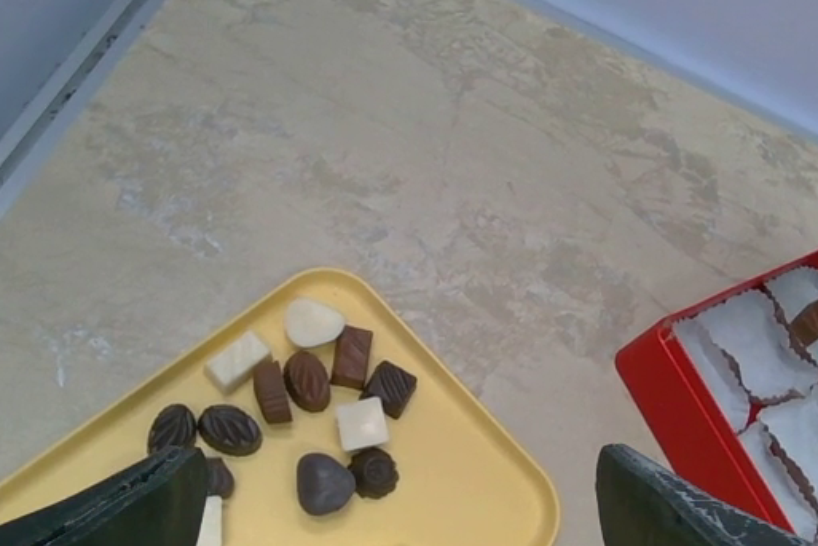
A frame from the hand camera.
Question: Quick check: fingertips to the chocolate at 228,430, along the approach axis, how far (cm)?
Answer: 13.3 cm

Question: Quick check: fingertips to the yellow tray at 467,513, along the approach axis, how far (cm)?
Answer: 11.5 cm

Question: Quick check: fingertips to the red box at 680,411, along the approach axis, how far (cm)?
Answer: 17.3 cm

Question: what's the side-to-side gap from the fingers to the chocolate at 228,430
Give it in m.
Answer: left by 0.103 m

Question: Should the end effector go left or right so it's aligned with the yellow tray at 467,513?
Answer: right

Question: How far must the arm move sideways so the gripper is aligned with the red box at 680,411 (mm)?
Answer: right by 159 mm

